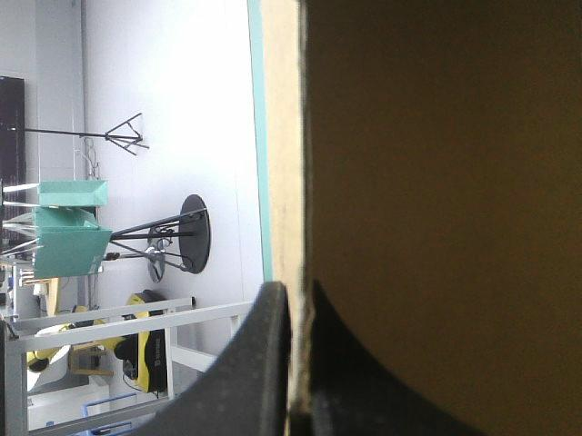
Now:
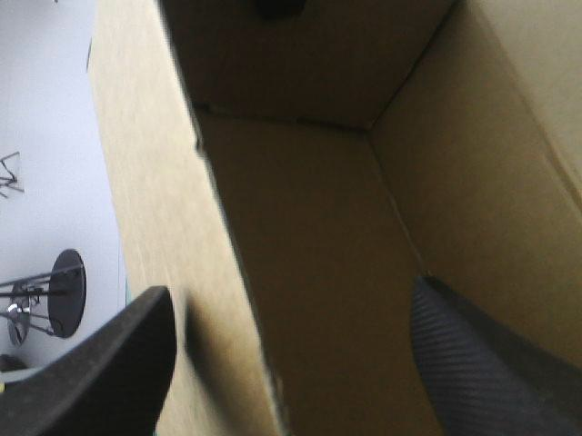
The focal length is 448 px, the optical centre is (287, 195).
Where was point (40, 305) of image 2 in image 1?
[172, 245]
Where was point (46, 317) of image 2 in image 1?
[179, 255]
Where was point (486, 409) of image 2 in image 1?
on the gripper
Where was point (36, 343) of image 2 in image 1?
[172, 279]
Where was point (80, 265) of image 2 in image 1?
[203, 209]
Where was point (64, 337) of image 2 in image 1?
[195, 272]
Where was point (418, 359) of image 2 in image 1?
on the gripper
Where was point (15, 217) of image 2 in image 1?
[144, 169]
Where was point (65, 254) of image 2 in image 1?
[189, 199]
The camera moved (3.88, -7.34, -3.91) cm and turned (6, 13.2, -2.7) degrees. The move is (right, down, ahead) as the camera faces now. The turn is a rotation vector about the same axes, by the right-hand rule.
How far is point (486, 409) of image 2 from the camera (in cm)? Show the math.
Match in image 1: it moves with the camera, so can't triangulate
Depth ≈ 7.9 cm
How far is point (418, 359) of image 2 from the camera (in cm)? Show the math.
Match in image 1: it moves with the camera, so can't triangulate
Depth ≈ 11.4 cm
